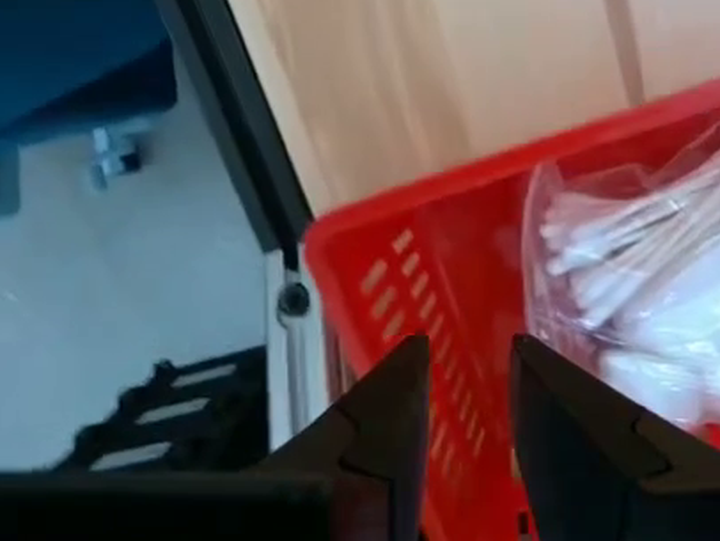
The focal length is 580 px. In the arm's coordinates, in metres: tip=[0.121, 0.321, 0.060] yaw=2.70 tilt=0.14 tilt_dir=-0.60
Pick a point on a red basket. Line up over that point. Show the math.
Red basket: pixel (433, 293)
Where the gripper would land: (482, 249)
Error right in the picture ≈ -0.014 m
Error up in the picture ≈ -0.010 m
Picture right, in the arm's axes = (cos(yaw), sin(yaw)) = (cos(2.70), sin(2.70)) = (-0.904, 0.427)
Picture up, in the arm's axes = (-sin(yaw), cos(yaw)) = (-0.427, -0.904)
Move = error right · picture right + error up · picture up = -0.014 · (-0.904, 0.427) + (-0.010) · (-0.427, -0.904) = (0.017, 0.003) m
Goal = tip + move = (0.121, 0.321) + (0.017, 0.003) = (0.138, 0.324) m
Distance to move = √(0.017² + 0.003²) = 0.017 m
Lined up before moving (within 0.02 m)? 0.017 < 0.02, so yes
